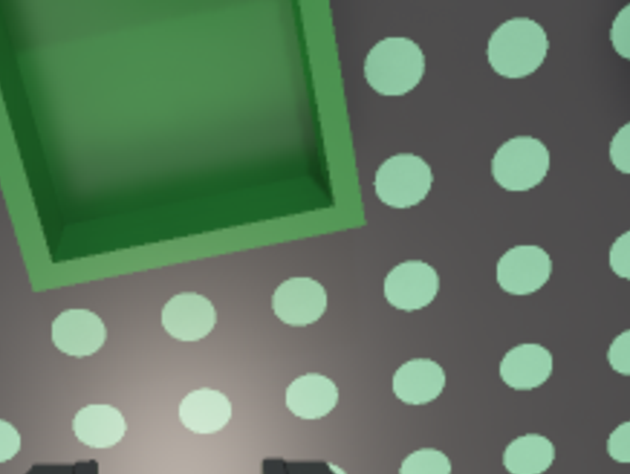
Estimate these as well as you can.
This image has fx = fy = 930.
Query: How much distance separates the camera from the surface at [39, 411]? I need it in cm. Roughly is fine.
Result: 33
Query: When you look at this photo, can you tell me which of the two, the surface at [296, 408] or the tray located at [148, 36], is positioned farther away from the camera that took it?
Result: surface at [296, 408]
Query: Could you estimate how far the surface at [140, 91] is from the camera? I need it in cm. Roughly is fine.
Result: 28
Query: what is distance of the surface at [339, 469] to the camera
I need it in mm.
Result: 354
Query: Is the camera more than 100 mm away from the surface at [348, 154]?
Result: yes
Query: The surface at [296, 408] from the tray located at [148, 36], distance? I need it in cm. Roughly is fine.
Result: 14
